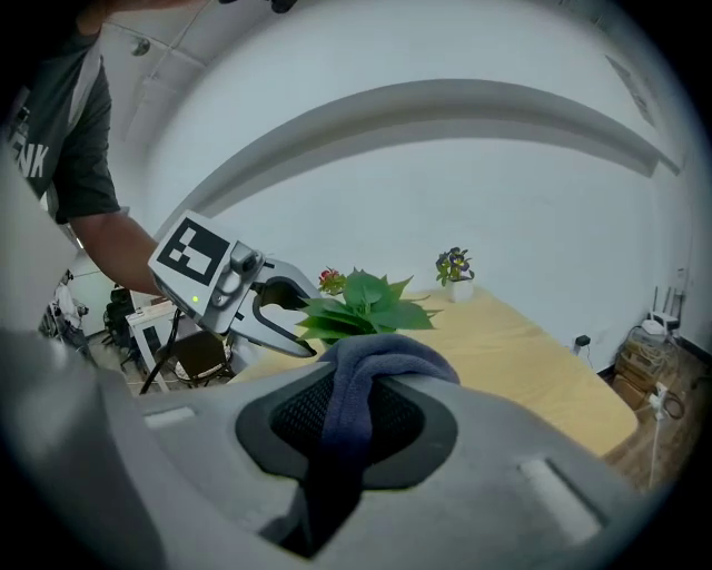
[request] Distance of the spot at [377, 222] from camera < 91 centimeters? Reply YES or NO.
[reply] YES
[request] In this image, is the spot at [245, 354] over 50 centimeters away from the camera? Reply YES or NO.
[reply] YES
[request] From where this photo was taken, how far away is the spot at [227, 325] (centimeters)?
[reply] I'd say 13.7 centimeters.
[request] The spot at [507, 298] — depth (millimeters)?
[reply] Roughly 528 millimeters.
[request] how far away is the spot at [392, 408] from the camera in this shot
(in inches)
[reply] Approximately 2.8 inches.
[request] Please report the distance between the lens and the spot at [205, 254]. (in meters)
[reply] Maybe 0.122 meters.
